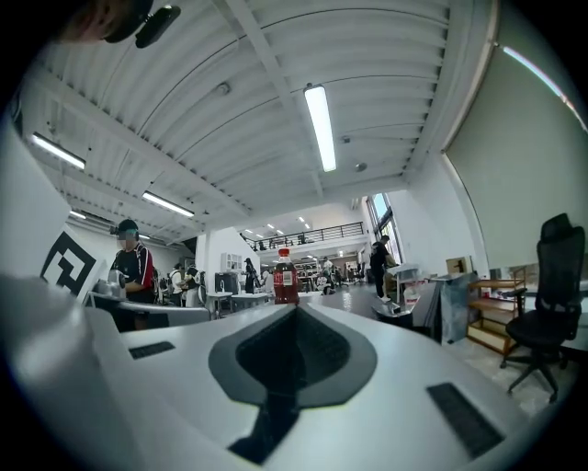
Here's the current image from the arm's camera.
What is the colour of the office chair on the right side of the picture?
The chair is black.
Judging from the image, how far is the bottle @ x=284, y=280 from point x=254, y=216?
Approx. 3.23 m.
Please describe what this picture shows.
The picture shows a wide-angle view of a large indoor workspace with a white ceiling, several people, a drink bottle beyond the gripper, and an office chair on the right.
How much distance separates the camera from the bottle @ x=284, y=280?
Approx. 0.32 m.
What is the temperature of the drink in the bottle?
That cannot be determined from the photo.
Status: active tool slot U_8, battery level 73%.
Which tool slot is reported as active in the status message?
The active tool slot is U_8.
